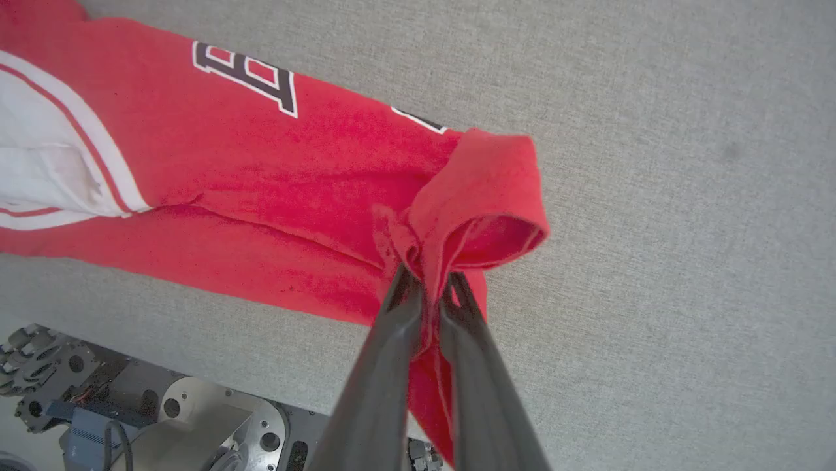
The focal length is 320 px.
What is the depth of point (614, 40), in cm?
18.8
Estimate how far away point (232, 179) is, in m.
0.18
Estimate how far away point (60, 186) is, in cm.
16.8
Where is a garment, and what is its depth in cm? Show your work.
Location: (207, 172)
Opposite edges: (238, 296), (284, 69)
Size in the image = √((284 − 238)² + (296 − 69)²) = 232 px
True size ≈ 13.4 cm
Distance from the camera = focal length × true size ÷ size in the image = 320 × 13.4 ÷ 232 = 18.5 cm
